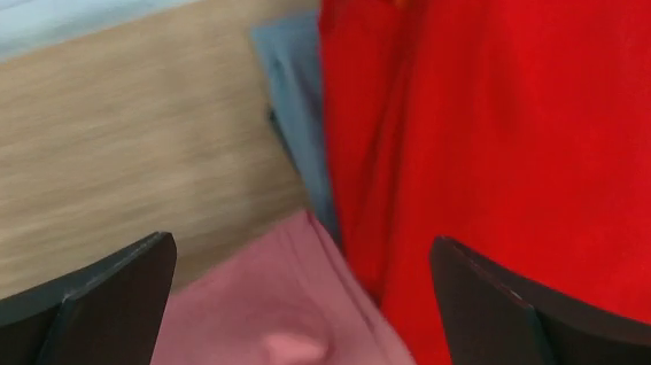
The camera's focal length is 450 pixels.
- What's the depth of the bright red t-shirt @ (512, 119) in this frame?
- 17.8cm, roughly.
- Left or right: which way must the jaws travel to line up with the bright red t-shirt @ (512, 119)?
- Should be right.
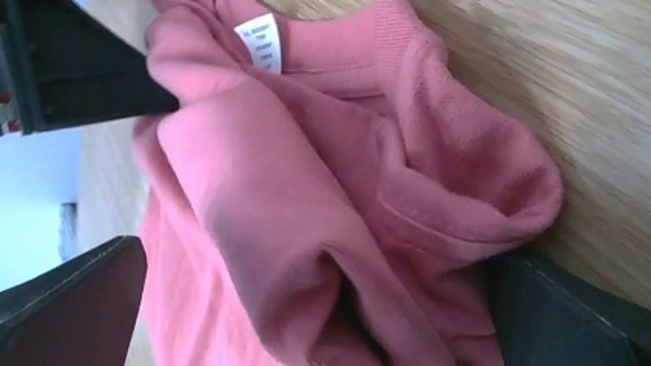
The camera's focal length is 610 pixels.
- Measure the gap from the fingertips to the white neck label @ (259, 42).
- The fingertips are 10.7cm from the white neck label @ (259, 42).
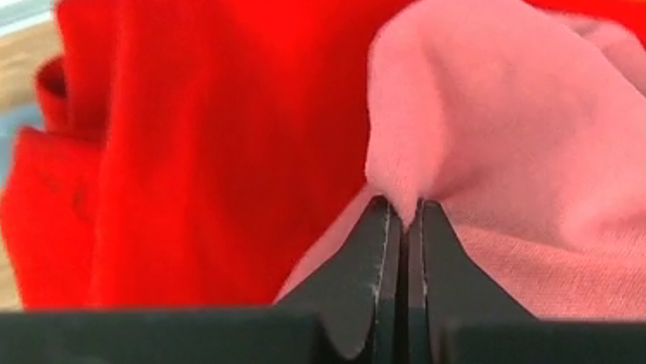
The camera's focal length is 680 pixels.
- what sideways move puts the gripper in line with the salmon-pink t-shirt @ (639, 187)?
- About 5.2cm to the right, I think.
